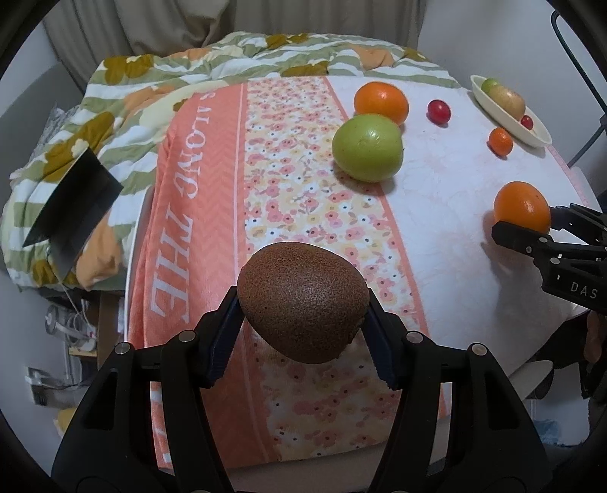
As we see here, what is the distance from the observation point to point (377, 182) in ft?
0.602

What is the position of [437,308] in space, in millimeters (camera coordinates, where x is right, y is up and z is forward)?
(92, -52, 133)

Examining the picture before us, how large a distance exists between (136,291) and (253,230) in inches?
3.53

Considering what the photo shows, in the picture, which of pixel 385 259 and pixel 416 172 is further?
pixel 416 172

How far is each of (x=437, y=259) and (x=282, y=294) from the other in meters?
0.123

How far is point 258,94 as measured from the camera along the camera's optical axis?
25.2 cm

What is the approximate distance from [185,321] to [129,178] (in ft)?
1.702

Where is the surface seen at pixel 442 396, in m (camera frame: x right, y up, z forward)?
(0.090, -0.105, 0.101)

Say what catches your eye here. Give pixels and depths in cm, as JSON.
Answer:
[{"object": "brown kiwi", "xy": [303, 299], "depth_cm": 8.7}]

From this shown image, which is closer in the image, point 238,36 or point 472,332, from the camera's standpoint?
point 472,332

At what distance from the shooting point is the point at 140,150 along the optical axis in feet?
1.617

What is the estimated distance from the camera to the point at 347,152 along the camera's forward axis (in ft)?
0.507

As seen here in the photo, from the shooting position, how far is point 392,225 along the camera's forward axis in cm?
16.4

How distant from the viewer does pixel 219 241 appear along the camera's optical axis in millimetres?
158

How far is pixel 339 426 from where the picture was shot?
99mm

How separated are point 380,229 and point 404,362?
0.365 feet

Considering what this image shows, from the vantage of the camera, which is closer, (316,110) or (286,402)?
(286,402)

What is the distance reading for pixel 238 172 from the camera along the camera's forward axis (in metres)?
0.189
